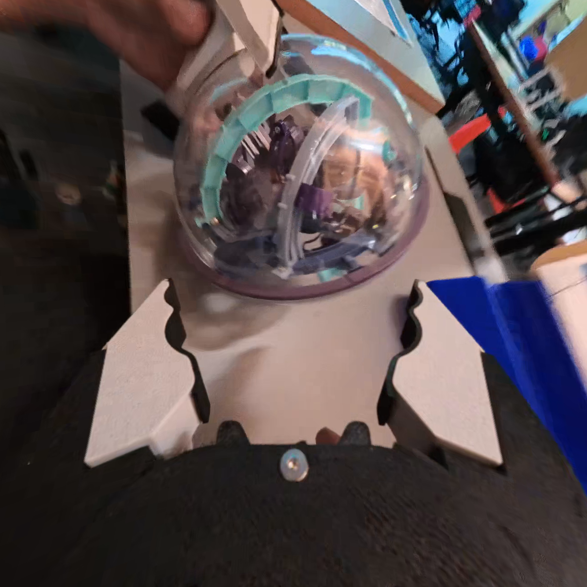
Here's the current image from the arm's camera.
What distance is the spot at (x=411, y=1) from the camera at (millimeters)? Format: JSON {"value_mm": 2477}
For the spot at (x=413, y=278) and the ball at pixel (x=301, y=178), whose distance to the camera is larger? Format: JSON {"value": "spot at (x=413, y=278)"}
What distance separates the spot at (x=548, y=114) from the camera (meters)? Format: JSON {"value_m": 1.577}
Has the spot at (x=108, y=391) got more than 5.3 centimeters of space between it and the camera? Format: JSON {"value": true}
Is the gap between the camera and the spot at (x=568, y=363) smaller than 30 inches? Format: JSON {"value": true}
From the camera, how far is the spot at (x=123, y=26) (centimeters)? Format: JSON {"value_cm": 16.9}
